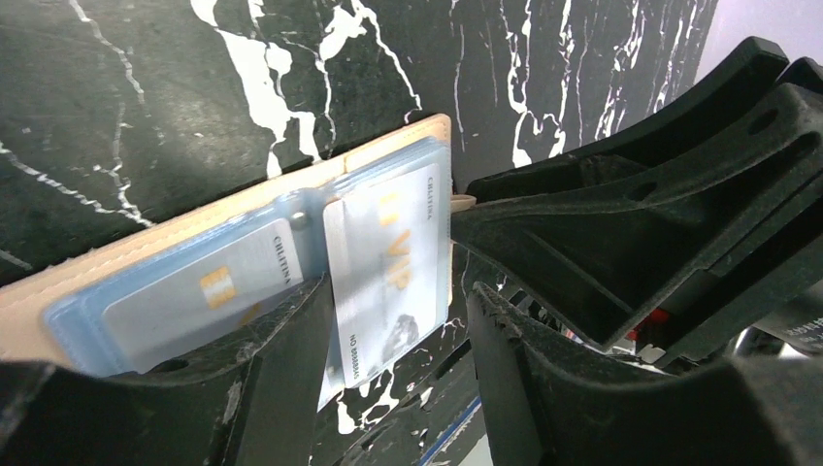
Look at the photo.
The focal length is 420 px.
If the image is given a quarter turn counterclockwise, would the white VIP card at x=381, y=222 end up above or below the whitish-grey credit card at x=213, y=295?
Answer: above
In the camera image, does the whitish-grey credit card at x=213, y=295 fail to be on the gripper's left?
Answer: no
